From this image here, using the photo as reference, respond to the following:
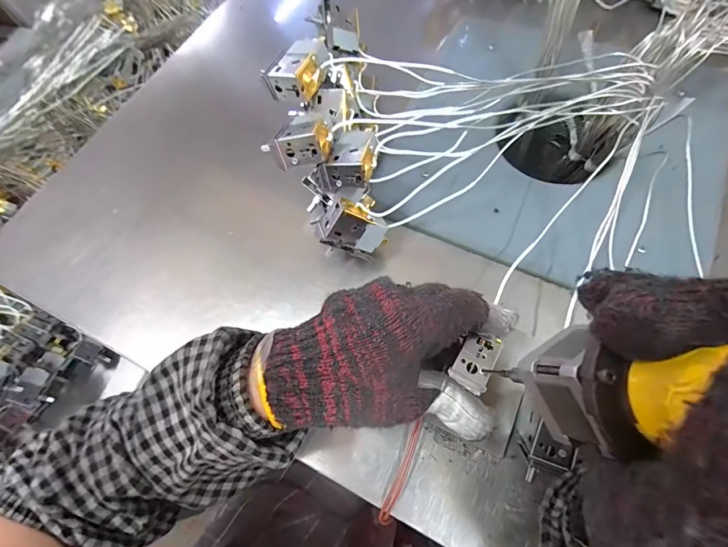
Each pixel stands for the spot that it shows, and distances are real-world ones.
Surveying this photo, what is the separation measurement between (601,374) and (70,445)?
29.5cm

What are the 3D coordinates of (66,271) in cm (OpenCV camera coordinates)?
(-30.1, -0.2, 36.5)

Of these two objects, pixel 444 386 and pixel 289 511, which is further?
pixel 289 511

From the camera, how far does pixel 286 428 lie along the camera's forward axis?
8.01 inches

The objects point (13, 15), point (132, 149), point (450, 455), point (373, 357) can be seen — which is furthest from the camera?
point (13, 15)

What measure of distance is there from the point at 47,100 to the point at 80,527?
0.574m

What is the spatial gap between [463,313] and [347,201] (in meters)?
0.147

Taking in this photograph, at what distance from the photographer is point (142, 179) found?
0.404 metres

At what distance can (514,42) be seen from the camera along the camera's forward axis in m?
0.439

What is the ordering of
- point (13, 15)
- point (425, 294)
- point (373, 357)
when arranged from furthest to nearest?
point (13, 15) > point (425, 294) > point (373, 357)

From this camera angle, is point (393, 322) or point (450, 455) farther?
point (450, 455)

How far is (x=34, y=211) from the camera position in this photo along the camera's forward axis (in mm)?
389

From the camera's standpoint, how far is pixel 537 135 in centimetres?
45.1

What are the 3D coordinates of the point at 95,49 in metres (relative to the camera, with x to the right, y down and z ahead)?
(-0.399, -0.332, 0.537)

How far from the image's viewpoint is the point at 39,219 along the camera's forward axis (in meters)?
0.383

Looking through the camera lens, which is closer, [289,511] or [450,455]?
[450,455]

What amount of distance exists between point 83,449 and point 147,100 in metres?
0.382

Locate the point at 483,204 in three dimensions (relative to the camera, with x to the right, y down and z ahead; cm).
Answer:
(11.7, -6.7, 35.4)

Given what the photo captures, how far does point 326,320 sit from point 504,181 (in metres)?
0.253

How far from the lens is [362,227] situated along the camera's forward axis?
0.306 meters

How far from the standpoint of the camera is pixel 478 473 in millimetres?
275

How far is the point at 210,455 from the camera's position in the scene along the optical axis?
197 millimetres

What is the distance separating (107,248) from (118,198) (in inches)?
2.25
